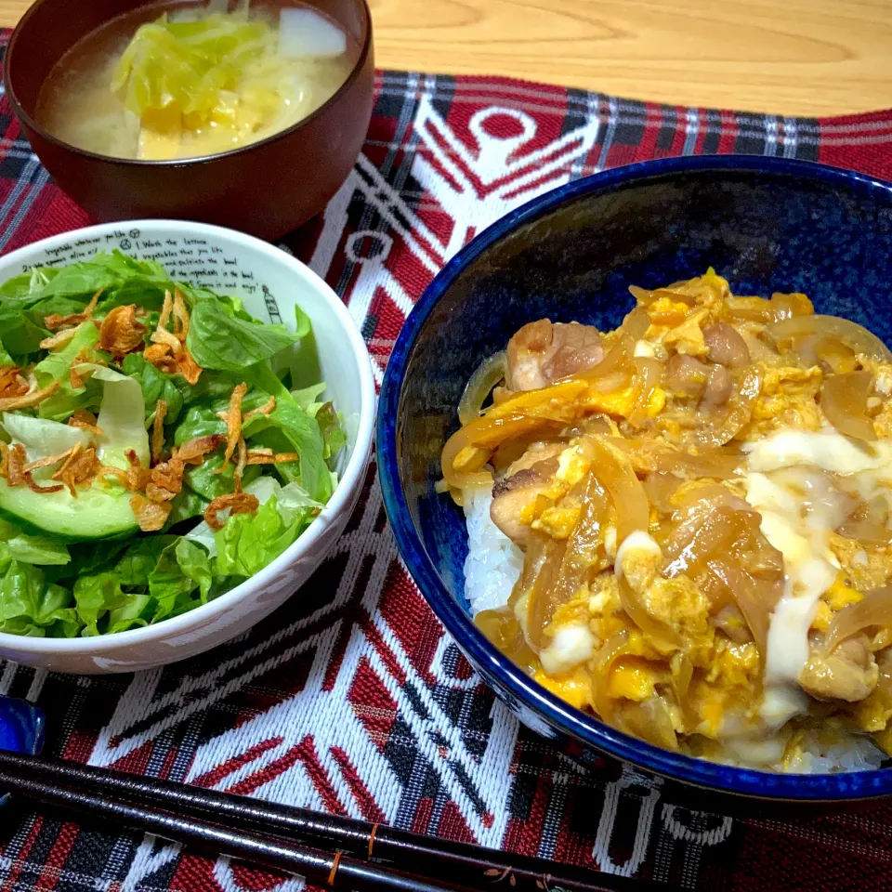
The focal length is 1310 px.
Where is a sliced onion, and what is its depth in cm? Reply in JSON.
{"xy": [570, 557], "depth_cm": 36.2}
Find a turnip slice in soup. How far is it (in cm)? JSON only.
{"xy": [308, 35], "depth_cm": 51.4}
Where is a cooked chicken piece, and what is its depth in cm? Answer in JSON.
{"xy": [551, 353], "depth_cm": 40.7}
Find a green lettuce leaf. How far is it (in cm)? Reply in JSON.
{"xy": [231, 338], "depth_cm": 42.7}
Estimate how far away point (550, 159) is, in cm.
53.4
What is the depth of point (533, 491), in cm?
37.1
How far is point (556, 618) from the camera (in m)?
0.356
